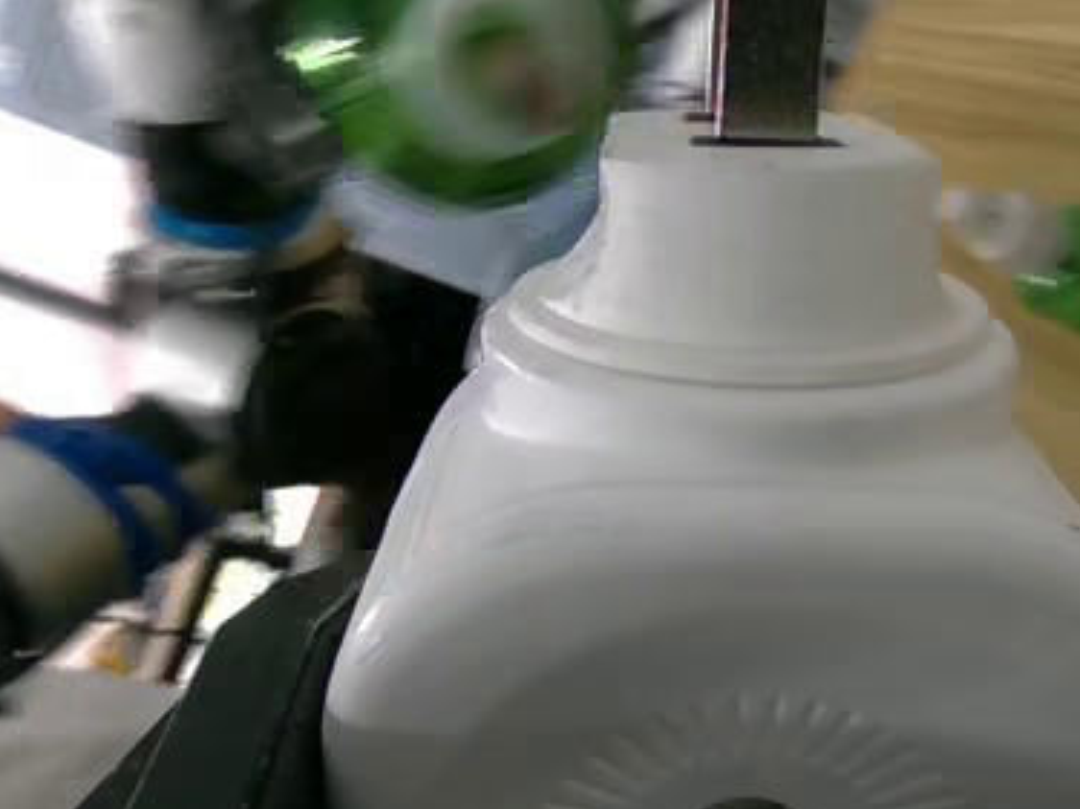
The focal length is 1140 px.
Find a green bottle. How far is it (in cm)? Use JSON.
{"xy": [1075, 257], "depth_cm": 39.8}
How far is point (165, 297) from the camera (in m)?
0.35
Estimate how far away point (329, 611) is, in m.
0.08
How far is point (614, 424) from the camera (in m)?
0.07
